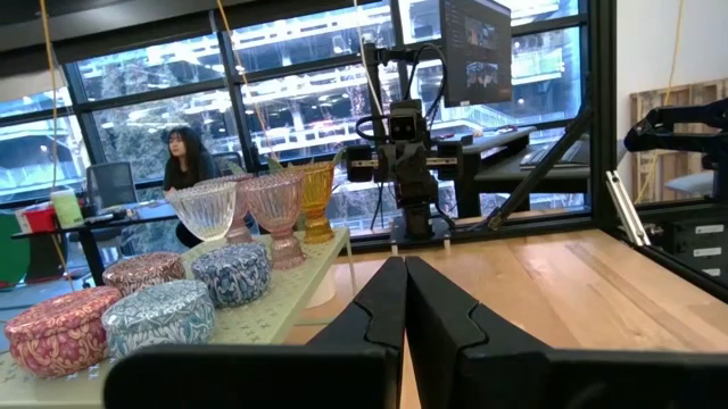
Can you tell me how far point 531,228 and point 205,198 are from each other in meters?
0.620

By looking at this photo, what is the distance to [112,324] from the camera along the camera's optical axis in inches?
8.36

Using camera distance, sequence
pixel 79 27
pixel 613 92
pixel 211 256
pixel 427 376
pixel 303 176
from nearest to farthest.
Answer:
pixel 427 376 → pixel 211 256 → pixel 303 176 → pixel 613 92 → pixel 79 27

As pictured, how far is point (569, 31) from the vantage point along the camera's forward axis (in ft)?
9.631

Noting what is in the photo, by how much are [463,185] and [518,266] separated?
21.34 inches

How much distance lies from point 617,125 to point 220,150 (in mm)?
3359

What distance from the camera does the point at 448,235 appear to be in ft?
2.450

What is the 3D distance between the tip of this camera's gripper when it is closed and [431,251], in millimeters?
641

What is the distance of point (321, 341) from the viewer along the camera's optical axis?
0.059 meters

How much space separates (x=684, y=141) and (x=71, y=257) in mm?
4341

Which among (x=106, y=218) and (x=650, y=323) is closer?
(x=650, y=323)

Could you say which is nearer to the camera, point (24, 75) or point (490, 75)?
point (490, 75)

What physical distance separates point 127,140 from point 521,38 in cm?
364.2

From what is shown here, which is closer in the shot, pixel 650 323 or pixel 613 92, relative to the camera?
pixel 650 323

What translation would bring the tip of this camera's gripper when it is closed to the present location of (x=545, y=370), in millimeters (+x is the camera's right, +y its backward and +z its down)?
(7, 74, -3)

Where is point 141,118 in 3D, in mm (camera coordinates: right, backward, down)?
(-2115, -3421, -839)

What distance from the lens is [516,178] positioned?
1015 millimetres

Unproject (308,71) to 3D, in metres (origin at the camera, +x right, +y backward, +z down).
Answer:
(-0.519, -3.251, -1.215)

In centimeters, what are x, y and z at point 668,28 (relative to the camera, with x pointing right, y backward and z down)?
(217.9, -264.1, -129.9)

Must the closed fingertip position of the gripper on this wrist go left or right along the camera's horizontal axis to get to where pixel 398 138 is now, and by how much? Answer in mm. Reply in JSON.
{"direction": "right", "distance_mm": 44}

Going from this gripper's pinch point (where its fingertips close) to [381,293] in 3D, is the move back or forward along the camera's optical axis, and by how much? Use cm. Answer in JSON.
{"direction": "back", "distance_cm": 3.1}

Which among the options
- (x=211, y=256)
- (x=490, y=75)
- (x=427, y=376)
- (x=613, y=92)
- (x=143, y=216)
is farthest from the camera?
(x=143, y=216)

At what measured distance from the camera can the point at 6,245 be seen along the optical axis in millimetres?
3401

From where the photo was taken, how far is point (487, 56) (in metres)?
1.290

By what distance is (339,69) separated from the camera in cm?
323.6

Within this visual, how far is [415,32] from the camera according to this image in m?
3.130

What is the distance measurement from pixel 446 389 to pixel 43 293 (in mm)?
4234
